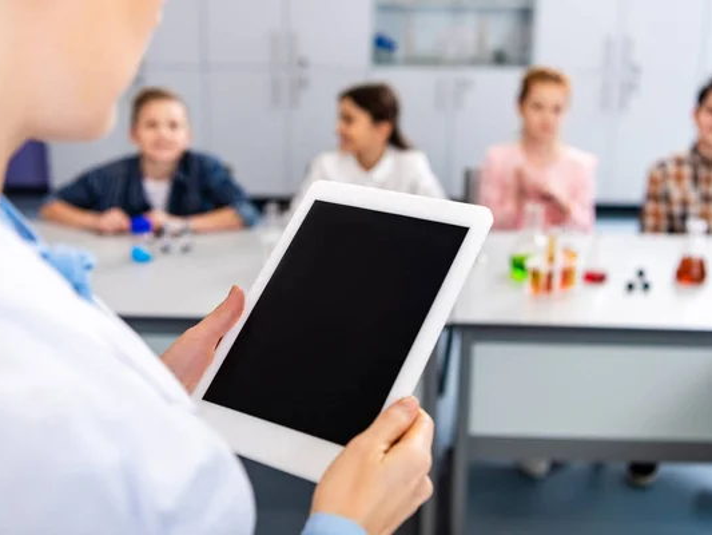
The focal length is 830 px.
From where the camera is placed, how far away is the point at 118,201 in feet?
9.14

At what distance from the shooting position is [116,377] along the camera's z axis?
19.5 inches

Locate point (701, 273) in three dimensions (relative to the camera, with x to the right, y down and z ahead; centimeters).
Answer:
(85, 1, 204)

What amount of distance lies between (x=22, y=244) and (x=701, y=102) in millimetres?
2741

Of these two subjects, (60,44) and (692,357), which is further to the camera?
(692,357)

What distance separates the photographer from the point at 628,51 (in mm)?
5034

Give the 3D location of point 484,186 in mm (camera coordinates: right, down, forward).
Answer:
(450, -284, 2917)

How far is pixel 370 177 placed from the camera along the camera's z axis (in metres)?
2.96

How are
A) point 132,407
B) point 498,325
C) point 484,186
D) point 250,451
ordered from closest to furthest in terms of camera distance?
point 132,407
point 250,451
point 498,325
point 484,186

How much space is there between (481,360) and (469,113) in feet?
11.6

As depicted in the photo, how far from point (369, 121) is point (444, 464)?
1.35m

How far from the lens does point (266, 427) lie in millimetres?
710

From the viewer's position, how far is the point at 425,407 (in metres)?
1.82

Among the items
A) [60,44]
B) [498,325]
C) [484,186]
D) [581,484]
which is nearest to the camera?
[60,44]

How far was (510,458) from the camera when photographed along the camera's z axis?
74.9 inches

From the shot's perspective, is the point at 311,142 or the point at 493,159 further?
the point at 311,142

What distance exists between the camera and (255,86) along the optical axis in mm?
5197

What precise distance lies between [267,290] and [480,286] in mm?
1317

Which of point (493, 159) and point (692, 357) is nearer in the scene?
point (692, 357)

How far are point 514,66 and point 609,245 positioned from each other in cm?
301

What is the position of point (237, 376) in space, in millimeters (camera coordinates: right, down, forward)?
(-106, 97, 743)

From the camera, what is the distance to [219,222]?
8.58ft

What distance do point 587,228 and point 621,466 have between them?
0.76 m
